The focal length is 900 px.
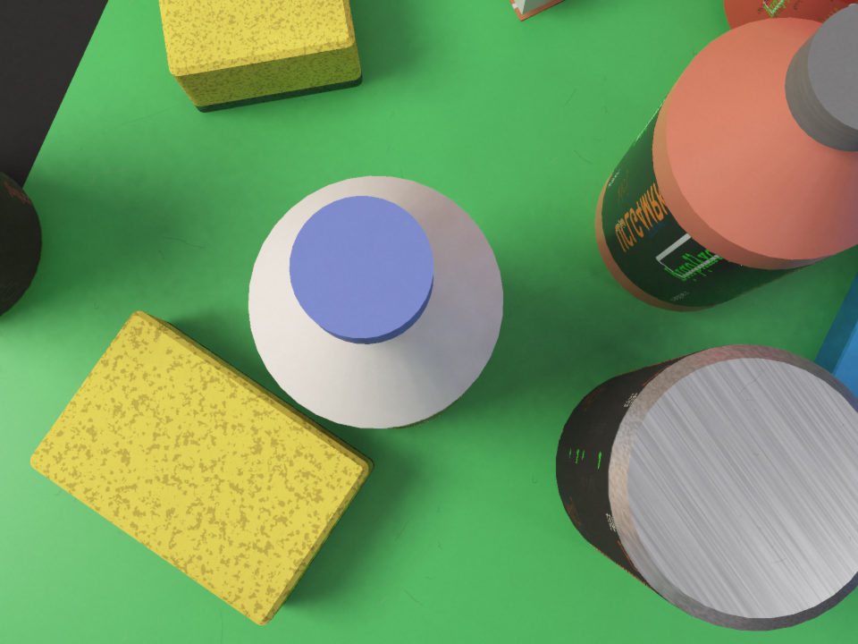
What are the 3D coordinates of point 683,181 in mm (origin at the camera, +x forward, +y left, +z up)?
(242, -68, 38)

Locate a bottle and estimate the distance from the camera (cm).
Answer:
(374, 300), 18.6 cm

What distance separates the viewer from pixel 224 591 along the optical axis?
30.3 centimetres

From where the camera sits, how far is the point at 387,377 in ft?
0.706

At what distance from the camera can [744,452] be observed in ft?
0.765

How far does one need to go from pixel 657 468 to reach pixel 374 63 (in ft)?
0.678

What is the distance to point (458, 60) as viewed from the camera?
36.1 centimetres

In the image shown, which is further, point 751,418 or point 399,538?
point 399,538

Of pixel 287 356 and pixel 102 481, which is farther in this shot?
pixel 102 481

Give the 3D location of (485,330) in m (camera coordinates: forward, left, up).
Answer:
(0.229, -0.014, -0.002)

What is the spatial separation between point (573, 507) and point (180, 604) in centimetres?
15.0

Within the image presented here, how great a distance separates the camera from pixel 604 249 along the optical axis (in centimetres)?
34.2

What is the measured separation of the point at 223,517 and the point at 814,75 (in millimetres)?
223

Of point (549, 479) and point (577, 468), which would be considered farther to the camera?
point (549, 479)

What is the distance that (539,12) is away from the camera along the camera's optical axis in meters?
0.363

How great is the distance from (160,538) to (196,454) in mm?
30

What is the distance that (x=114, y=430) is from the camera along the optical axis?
1.016 feet

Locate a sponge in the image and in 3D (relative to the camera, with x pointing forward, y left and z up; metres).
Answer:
(203,465), at (0.308, 0.077, -0.049)

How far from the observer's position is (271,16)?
32.1 cm
